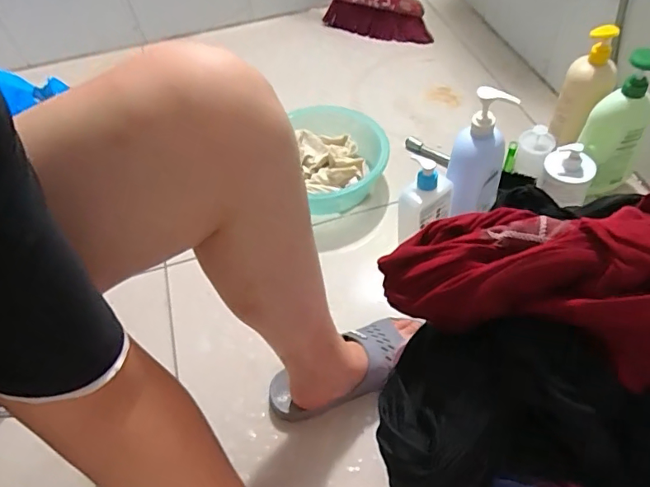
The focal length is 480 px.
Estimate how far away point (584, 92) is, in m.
0.802
